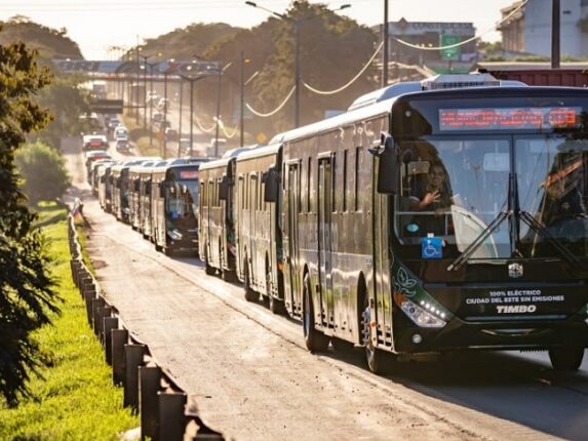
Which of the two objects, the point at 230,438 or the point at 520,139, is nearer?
the point at 230,438

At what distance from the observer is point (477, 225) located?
1763 centimetres

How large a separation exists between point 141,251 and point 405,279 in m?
47.0

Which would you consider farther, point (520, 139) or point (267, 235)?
point (267, 235)

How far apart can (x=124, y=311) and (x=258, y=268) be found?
2638 mm

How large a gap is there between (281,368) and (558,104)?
16.4 ft

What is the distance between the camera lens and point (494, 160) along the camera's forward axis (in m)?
17.7

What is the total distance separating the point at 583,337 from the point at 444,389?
148 cm

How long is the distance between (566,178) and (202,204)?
107 ft

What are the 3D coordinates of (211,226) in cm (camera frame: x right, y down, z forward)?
(-216, 15, 4680)

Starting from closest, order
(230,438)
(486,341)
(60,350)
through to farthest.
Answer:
1. (230,438)
2. (486,341)
3. (60,350)

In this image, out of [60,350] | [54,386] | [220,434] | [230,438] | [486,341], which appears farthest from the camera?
[60,350]

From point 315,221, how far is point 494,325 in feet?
18.6

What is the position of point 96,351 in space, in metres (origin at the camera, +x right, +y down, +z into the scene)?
(-2.71, 1.80, 24.45)

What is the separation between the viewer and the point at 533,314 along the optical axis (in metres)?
17.7

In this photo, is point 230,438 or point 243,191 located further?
point 243,191

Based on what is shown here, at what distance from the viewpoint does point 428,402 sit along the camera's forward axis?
16.7 meters

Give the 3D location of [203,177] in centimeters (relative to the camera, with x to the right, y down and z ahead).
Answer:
(-250, -118, 4931)

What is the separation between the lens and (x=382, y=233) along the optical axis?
18.2 meters

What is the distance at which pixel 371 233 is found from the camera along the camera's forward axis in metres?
18.9

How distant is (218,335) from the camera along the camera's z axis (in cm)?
2698

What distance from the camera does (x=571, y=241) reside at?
17.7 metres

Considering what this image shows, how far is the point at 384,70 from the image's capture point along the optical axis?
5037 centimetres
